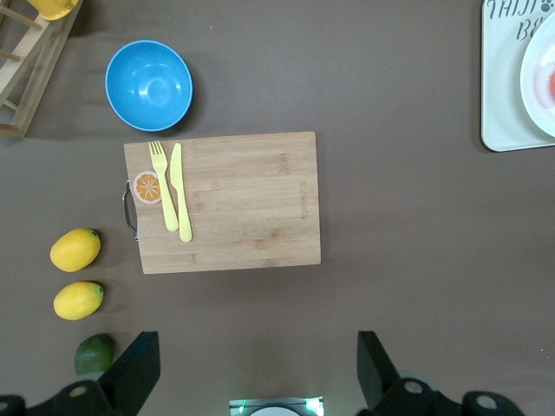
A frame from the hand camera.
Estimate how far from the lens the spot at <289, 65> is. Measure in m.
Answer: I'd estimate 0.557 metres.
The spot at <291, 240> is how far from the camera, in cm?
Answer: It's roughly 60.6 centimetres from the lens.
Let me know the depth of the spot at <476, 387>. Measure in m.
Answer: Depth: 0.682 metres.
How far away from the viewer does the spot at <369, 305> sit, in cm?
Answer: 64.4 centimetres.
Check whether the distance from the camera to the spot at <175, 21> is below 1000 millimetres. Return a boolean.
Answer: True
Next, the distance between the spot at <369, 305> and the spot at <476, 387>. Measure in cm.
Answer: The distance is about 29.5 centimetres.
